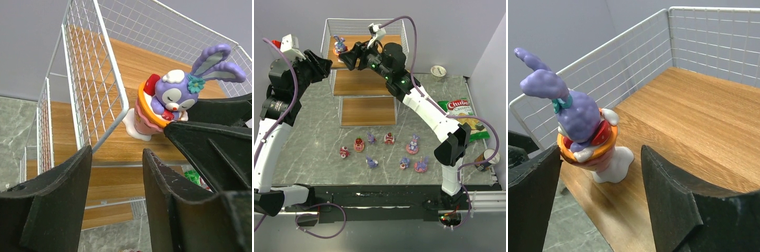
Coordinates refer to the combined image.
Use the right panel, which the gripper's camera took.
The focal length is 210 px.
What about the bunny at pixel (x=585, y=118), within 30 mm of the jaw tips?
No.
